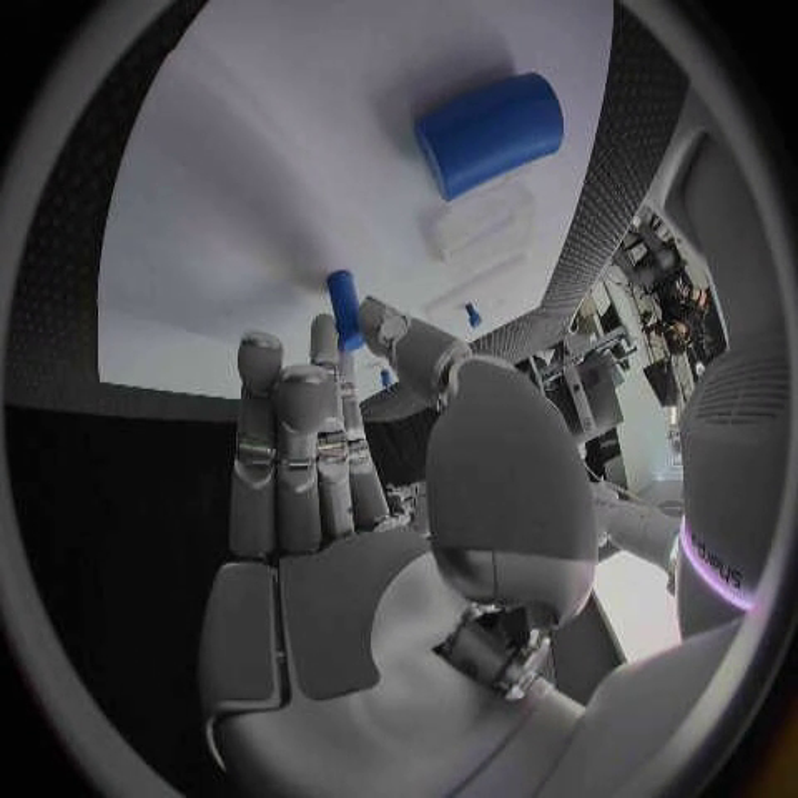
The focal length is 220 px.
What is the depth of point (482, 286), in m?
0.20
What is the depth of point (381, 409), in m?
0.58
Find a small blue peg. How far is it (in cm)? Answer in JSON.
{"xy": [344, 306], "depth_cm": 12.1}
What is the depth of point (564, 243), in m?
0.18
